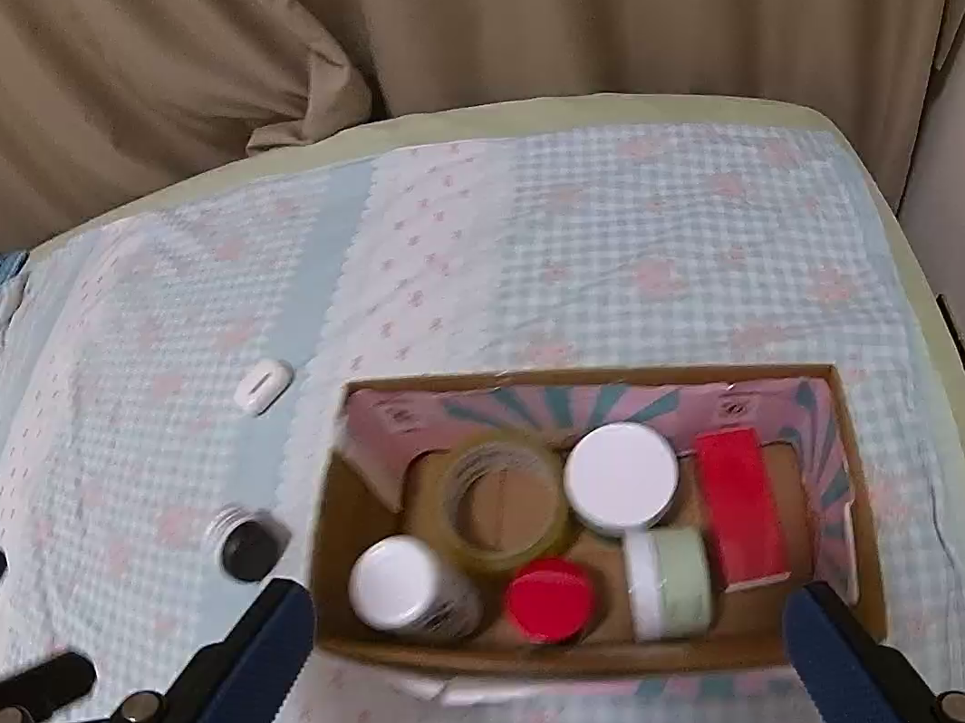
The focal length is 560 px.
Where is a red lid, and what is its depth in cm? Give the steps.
Location: (550, 600)
Edge pixels: (505, 601), (600, 601)
Span in the image = 600 − 505 = 95 px
Real span ≈ 5.6 cm
Depth = focal length × real span ÷ span in the image = 560 × 5.6 ÷ 95 = 33.0 cm
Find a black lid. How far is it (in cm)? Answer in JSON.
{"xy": [246, 541], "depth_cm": 37.2}
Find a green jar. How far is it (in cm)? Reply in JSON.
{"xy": [677, 582], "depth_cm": 28.5}
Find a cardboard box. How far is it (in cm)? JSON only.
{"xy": [863, 536], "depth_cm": 24.9}
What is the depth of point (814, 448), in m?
0.323
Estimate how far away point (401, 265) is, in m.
0.522
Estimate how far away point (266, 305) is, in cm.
53.4
